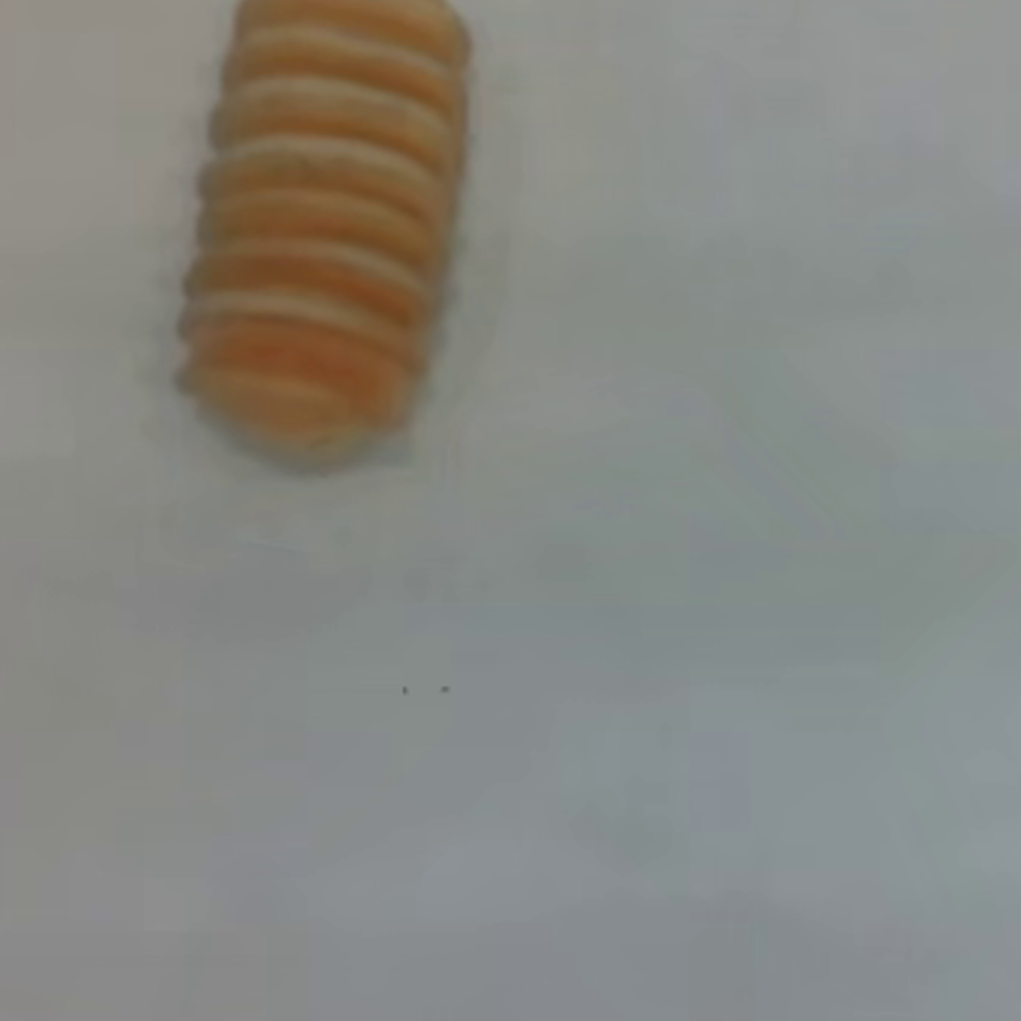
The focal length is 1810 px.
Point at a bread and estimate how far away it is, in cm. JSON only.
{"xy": [326, 186], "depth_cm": 45.2}
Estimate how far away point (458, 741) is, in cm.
43.3
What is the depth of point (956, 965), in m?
0.413
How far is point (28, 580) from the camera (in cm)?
44.9
